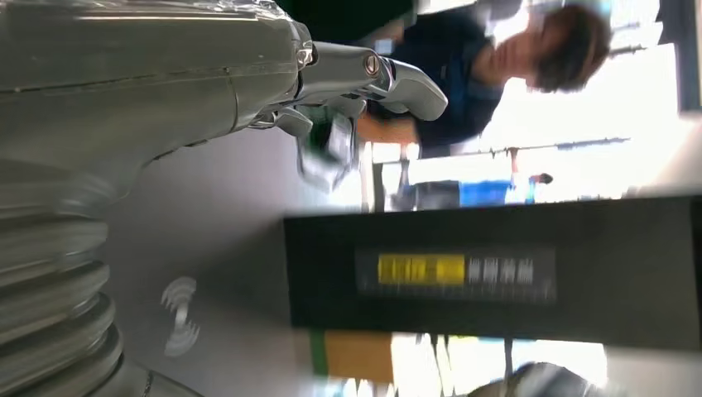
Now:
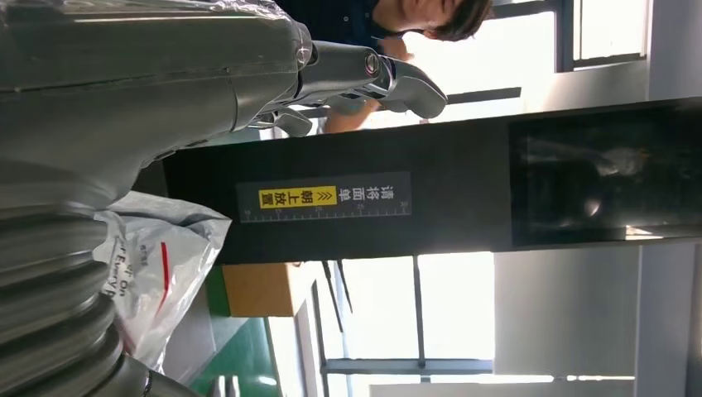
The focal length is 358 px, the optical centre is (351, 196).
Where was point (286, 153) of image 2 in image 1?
[408, 223]
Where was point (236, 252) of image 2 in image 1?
[350, 322]
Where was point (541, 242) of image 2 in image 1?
out of view
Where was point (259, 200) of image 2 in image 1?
[378, 273]
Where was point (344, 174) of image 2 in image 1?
[473, 248]
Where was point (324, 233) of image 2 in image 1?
[448, 312]
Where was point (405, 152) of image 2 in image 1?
[548, 226]
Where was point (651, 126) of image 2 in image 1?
out of view
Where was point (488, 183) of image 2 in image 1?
[663, 267]
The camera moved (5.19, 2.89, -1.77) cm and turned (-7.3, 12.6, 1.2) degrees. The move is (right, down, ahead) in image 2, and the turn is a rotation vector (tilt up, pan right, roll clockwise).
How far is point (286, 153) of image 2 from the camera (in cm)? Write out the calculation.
Same point in image 1: (408, 223)
Lens distortion: small
Without the rotation = (408, 223) rotated by (7.3, -12.6, -1.2) degrees = (329, 177)
Parallax in x = 329 - 286 = 43 px
Pixels from centre = 329 - 351 = -22 px
Depth = (focal length × move right - pixels from centre × move ahead) / parallax = (358 × 5.19 - (-22) × (-1.77)) / 43 = (1858.02 - 38.94) / 43 = 1819.08 / 43 = 42.3 cm
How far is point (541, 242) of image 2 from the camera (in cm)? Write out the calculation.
Same point in image 1: out of view, so can't triangulate
Estimated depth ≈ 38.8 cm
